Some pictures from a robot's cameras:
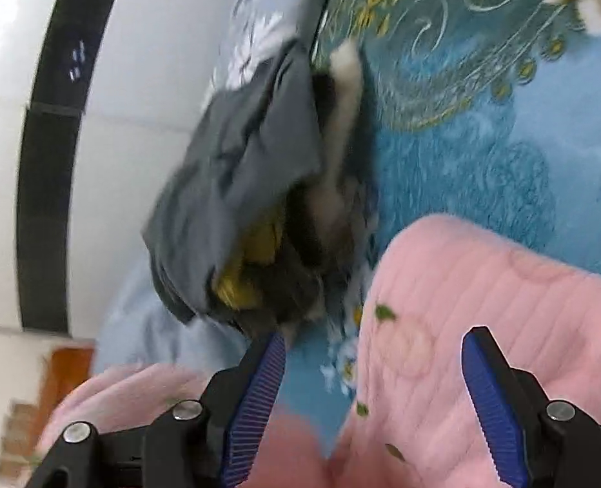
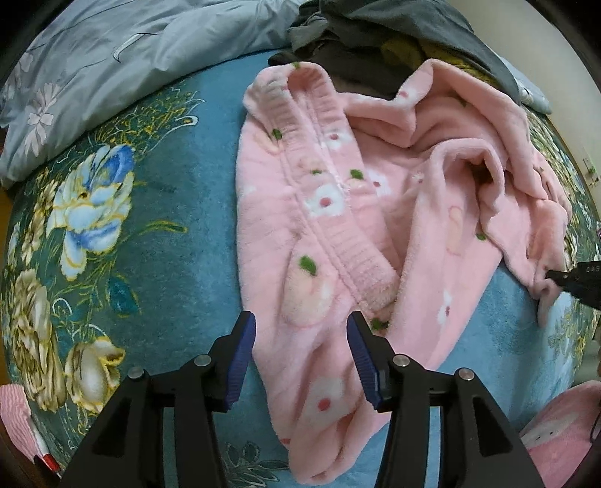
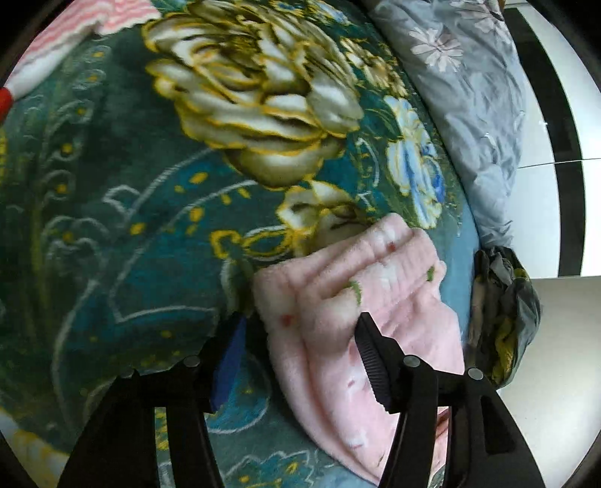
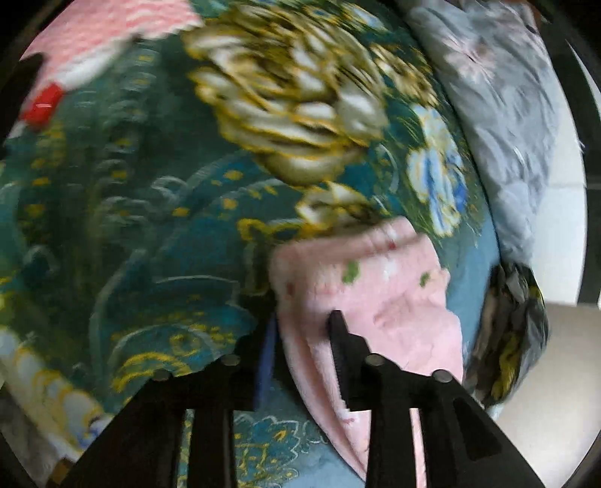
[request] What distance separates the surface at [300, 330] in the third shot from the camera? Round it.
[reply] Estimated at 4 in.
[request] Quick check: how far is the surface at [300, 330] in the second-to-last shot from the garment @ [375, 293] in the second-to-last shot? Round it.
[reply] Just about 2 in.
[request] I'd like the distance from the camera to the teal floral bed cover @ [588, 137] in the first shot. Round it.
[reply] About 7 in from the camera.
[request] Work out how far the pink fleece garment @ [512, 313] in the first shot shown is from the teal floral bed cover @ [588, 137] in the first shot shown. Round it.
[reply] About 5 in.
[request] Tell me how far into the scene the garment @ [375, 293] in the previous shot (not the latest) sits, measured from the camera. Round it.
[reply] Estimated at 5 in.
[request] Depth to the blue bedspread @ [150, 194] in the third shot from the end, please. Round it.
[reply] It's about 8 in away.
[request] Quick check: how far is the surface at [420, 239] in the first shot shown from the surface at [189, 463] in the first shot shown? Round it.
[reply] 7 in
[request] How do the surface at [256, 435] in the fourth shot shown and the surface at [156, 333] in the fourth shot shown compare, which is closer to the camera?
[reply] the surface at [156, 333] in the fourth shot shown
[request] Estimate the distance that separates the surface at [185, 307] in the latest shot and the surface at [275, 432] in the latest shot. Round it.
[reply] The distance is about 5 in.
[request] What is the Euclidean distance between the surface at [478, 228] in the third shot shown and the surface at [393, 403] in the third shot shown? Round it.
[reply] Straight line: 26 in.
